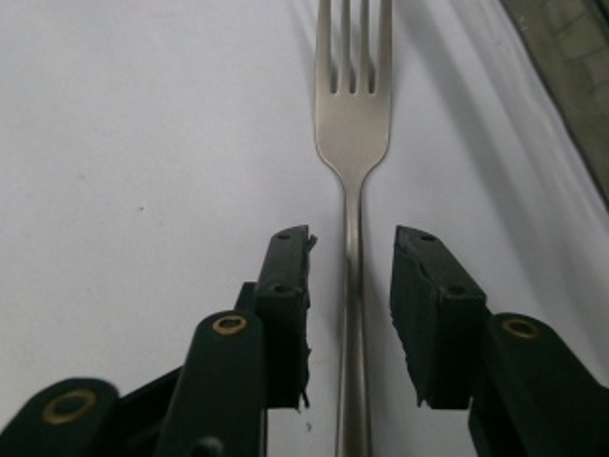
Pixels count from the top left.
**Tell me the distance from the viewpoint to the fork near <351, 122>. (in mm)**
127 mm.

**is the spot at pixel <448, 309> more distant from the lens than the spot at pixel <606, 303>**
No.

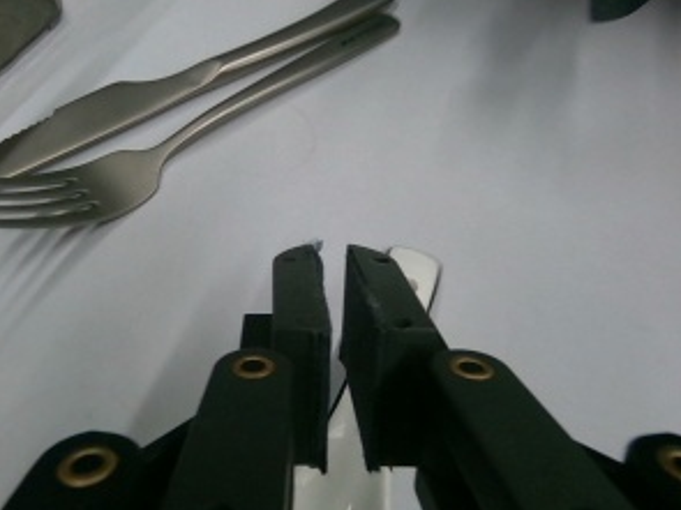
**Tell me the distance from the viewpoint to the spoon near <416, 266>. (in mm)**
164 mm.

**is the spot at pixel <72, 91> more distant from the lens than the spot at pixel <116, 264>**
Yes.

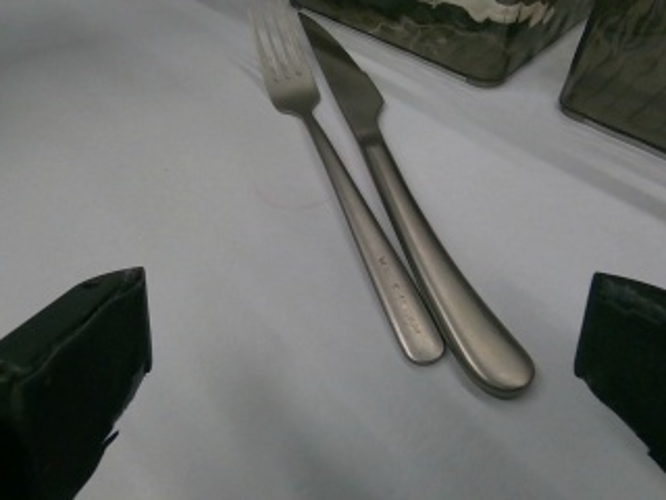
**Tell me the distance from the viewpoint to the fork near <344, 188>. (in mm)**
176 mm.

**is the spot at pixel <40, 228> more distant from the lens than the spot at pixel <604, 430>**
Yes.

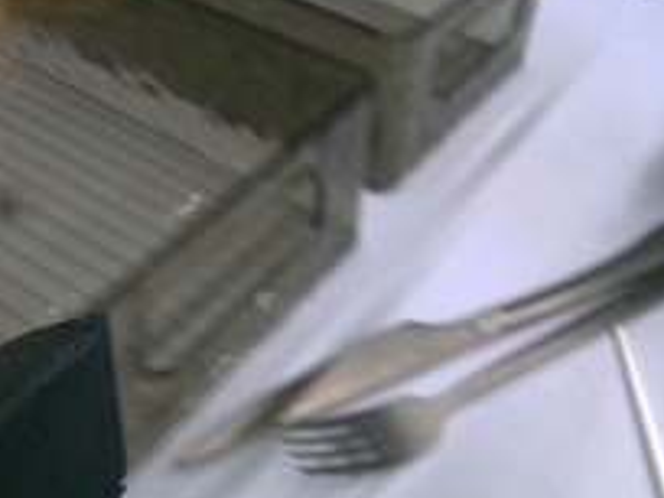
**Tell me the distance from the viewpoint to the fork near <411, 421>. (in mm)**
236 mm.

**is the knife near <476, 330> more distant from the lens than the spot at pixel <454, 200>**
No.

